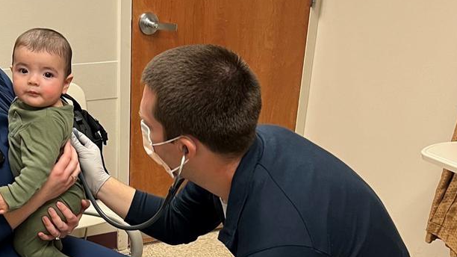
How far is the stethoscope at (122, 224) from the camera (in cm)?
131.5
